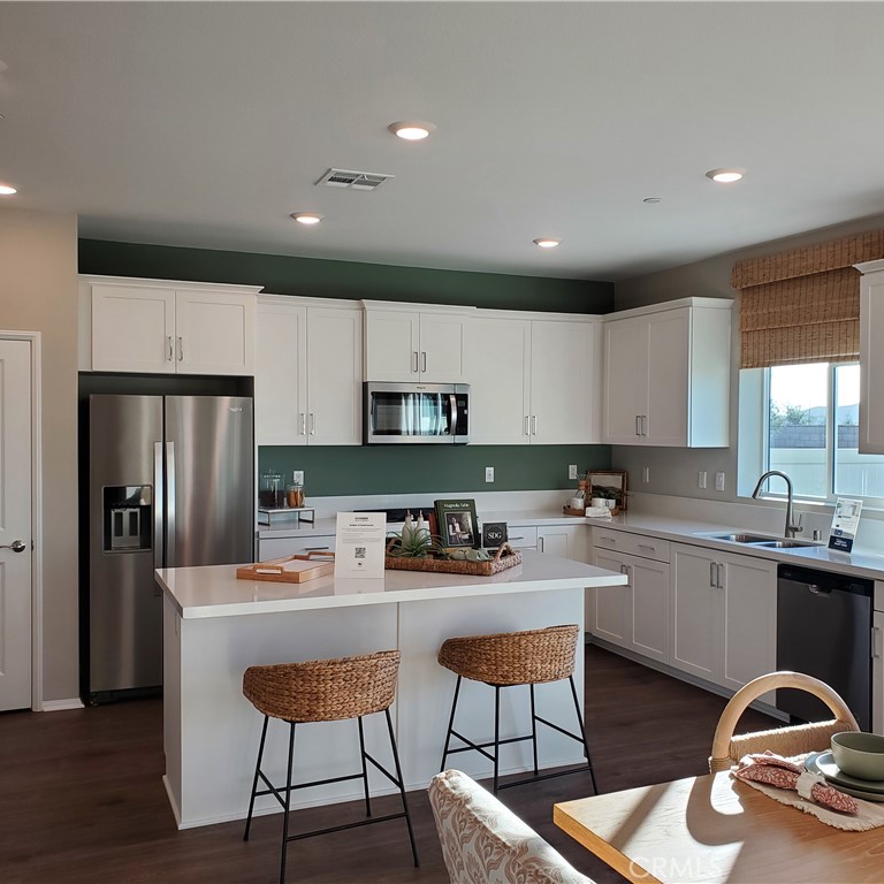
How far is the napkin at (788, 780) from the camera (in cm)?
198.2
